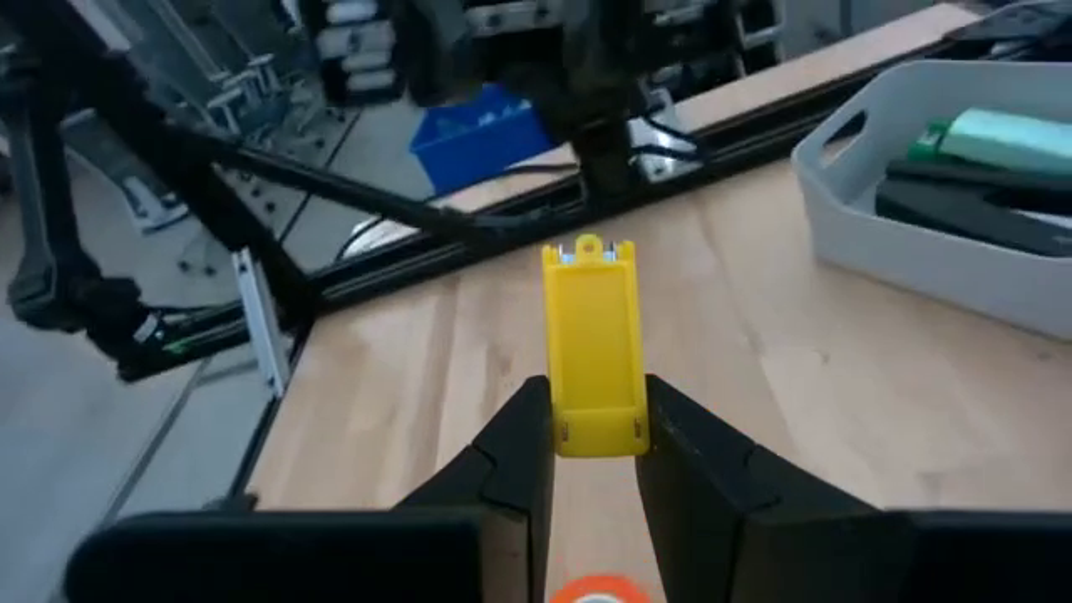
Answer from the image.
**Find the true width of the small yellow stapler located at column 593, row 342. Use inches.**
0.7 inches

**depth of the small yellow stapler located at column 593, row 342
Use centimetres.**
9.3 centimetres

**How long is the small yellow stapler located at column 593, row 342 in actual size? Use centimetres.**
3.9 centimetres

